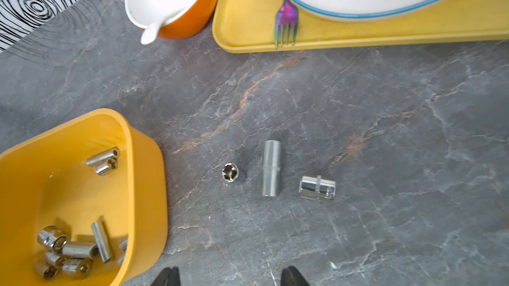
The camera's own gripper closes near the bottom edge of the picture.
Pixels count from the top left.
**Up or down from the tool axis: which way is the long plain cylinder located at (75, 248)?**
For pointing at the long plain cylinder located at (75, 248), the required vertical shift in gripper coordinates is down.

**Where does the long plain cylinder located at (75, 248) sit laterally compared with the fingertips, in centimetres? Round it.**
Roughly 18 centimetres to the left for the long plain cylinder located at (75, 248).

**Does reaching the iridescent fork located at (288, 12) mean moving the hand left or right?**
I'm going with right.

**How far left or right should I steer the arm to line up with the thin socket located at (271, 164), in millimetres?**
36 millimetres to the right or so.

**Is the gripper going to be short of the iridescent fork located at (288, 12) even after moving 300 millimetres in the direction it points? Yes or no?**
No.

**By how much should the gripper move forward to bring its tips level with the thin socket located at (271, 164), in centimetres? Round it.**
11 centimetres or so.

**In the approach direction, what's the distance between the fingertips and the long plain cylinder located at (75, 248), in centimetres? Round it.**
12 centimetres along the approach axis.

